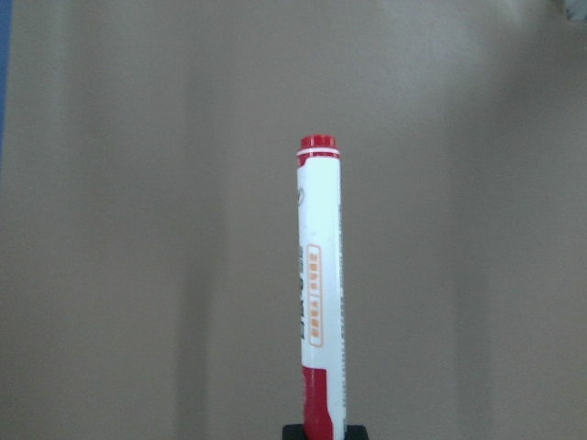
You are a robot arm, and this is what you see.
Input: From pixel [41, 180], how far is pixel [222, 102], in mm?
Output: 126
Input: please estimate depth for pixel [143, 66]
I need it in mm.
Output: 281
Input: How far back from the lens is pixel [222, 102], in mm?
Output: 282
Input: How far off is pixel [559, 208] from whoever took this picture, in mm?
Output: 296
Input: How far off is pixel [492, 279] from pixel [547, 77], in mm?
Output: 152
Input: How much distance lies between pixel [559, 208] and pixel [143, 66], point to point, in mm?
Output: 299
Input: How far away from the viewer does pixel [41, 180] sit, in mm?
Output: 271
